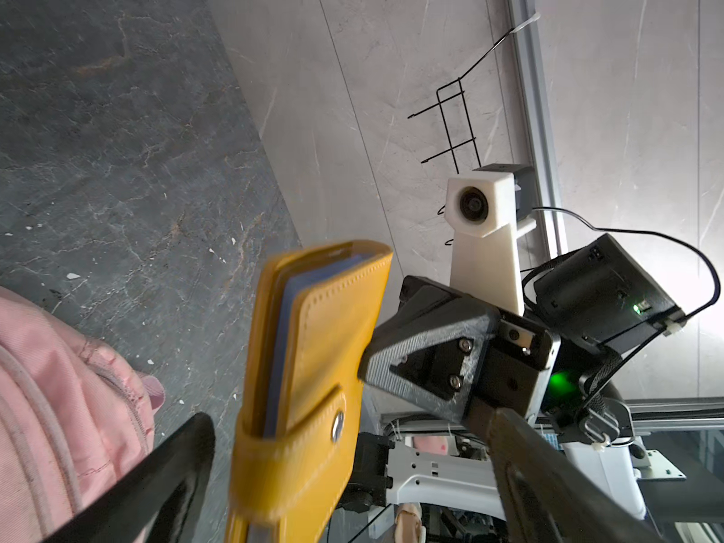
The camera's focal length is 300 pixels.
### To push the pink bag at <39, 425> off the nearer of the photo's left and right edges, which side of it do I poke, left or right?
Right.

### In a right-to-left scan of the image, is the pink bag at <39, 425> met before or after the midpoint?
After.

